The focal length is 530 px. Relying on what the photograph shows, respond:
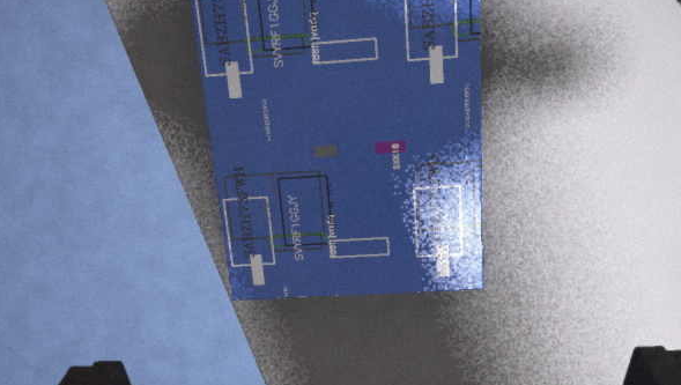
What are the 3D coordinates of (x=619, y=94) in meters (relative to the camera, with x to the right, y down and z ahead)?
(0.109, -0.038, 0.206)

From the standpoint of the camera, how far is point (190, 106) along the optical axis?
0.729ft

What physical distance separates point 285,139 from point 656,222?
155mm

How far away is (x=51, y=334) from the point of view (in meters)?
1.304

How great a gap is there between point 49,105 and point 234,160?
1.163 m

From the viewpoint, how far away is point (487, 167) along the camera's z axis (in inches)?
8.52

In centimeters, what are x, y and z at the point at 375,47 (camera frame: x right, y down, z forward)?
(1.2, -5.1, 18.8)

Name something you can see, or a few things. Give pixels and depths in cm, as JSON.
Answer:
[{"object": "box", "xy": [342, 112], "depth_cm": 19.4}]

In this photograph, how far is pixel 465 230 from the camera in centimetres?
19.9

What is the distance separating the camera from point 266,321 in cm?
23.9

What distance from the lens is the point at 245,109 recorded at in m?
0.197

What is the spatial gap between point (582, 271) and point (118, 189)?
3.802 ft

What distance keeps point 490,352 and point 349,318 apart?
0.213 feet

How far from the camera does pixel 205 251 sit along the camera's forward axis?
4.016 ft

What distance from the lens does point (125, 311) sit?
127.4 centimetres
